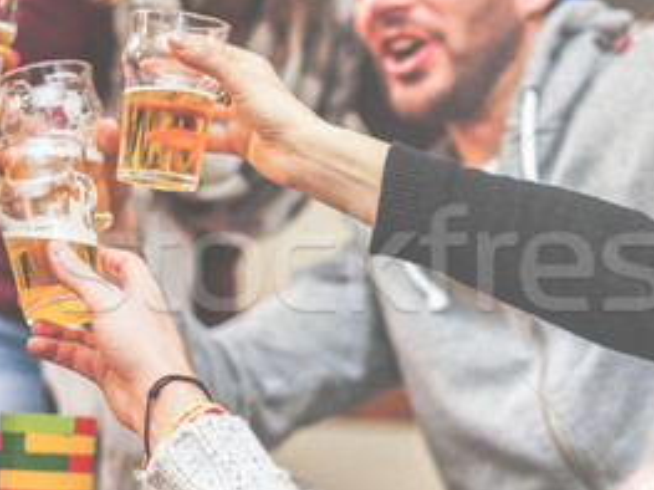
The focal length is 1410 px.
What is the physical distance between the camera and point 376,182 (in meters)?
1.13

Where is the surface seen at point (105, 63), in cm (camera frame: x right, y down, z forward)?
(-28, -23, 182)

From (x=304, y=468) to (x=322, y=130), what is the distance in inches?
32.1

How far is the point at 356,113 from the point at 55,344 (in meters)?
0.84

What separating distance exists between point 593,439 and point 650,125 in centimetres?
36

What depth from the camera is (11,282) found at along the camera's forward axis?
1813 mm

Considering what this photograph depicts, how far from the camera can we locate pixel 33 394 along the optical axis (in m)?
1.83

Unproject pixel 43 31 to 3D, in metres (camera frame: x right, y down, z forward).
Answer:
(-0.36, -0.27, 1.82)

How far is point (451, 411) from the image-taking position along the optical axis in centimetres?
170

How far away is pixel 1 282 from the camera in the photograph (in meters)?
1.82

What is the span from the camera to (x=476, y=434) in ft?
5.50

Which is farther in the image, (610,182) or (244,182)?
(244,182)

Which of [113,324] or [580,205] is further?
[580,205]

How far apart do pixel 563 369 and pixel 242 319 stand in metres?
0.44

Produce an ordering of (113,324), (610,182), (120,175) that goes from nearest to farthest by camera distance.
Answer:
(113,324), (120,175), (610,182)

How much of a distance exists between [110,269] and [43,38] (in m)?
0.85

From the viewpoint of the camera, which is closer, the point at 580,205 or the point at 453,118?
the point at 580,205

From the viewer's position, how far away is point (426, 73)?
1802mm

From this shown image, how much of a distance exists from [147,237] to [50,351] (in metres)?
0.79

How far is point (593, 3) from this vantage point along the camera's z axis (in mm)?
1710

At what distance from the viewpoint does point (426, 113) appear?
1.80 metres

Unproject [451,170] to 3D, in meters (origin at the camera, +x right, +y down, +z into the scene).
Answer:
(0.10, -0.06, 1.12)

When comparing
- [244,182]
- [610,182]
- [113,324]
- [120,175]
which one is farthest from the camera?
[244,182]
